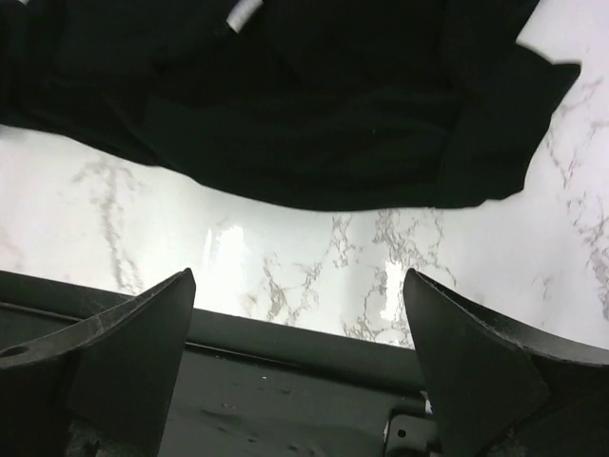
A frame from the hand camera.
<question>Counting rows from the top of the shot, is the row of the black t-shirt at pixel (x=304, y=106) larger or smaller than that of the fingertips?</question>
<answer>smaller</answer>
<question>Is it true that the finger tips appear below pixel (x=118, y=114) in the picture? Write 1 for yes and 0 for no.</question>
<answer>1</answer>
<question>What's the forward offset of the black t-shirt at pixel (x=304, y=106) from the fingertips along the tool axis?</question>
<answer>0.170 meters</answer>
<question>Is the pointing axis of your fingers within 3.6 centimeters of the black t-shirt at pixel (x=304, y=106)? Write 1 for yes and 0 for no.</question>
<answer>1</answer>
